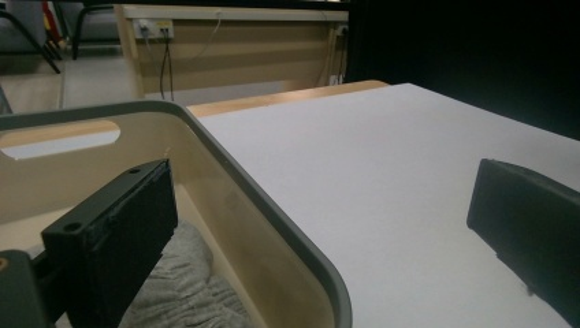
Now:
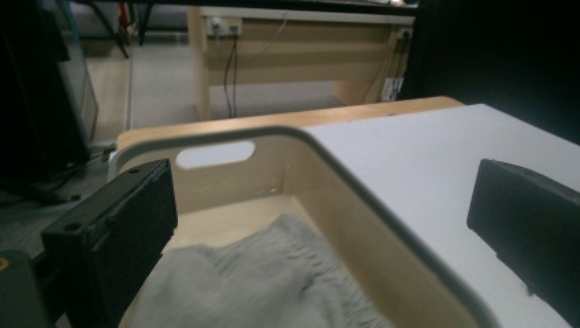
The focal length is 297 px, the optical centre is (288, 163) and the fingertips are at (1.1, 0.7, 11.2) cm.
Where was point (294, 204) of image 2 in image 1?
[184, 195]
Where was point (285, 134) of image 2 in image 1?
[156, 110]
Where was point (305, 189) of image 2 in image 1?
[189, 175]
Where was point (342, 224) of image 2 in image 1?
[226, 216]
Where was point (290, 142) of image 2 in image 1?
[163, 119]
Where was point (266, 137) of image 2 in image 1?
[131, 114]
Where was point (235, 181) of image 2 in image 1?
[102, 169]
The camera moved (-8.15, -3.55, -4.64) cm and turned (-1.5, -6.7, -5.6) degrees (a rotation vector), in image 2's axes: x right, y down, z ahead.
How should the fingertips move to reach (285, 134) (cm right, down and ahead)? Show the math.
Match in image 1: (156, 110)
Lens distortion: small
With the camera's turn undone = (156, 110) rotated by (1.5, 6.7, 5.6) degrees = (201, 94)
Shift in x = 201 − 285 = -84 px
Pixels from centre = 201 − 288 = -87 px
Depth = (focal length × move right − pixels from centre × move ahead) ÷ shift = (297 × (-8.15) − (-87) × (-4.64)) ÷ (-84) = (-2420.55 − 403.68) ÷ (-84) = -2824.23 ÷ (-84) = 33.6 cm
Right of the camera = (x − centre x) × depth ÷ focal length = (285 − 288) × 33.6 ÷ 297 = -0.3 cm
Down from the camera = (y − centre y) × depth ÷ focal length = (134 − 163) × 33.6 ÷ 297 = -3.3 cm
Offset = (right, down, depth) − fingertips = (-0.3, -3.3, 33.6) − (1.1, 0.7, 11.2) = (-1.4, -4.0, 22.4) cm
Between the fingers? no
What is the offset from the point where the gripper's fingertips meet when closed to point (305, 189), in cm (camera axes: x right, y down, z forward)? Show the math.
Match in image 1: (189, 175)
Lens distortion: small
With the camera's turn undone = (189, 175) rotated by (1.5, 6.7, 5.6) degrees = (226, 159)
Shift in x = 226 − 305 = -79 px
Pixels from centre = 226 − 288 = -62 px
Depth = (focal length × move right − pixels from centre × move ahead) ÷ shift = (297 × (-8.15) − (-62) × (-4.64)) ÷ (-79) = (-2420.55 − 287.68) ÷ (-79) = -2708.23 ÷ (-79) = 34.3 cm
Right of the camera = (x − centre x) × depth ÷ focal length = (305 − 288) × 34.3 ÷ 297 = 2.0 cm
Down from the camera = (y − centre y) × depth ÷ focal length = (189 − 163) × 34.3 ÷ 297 = 3.0 cm
Offset = (right, down, depth) − fingertips = (2.0, 3.0, 34.3) − (1.1, 0.7, 11.2) = (0.9, 2.3, 23.1) cm
Between the fingers? no
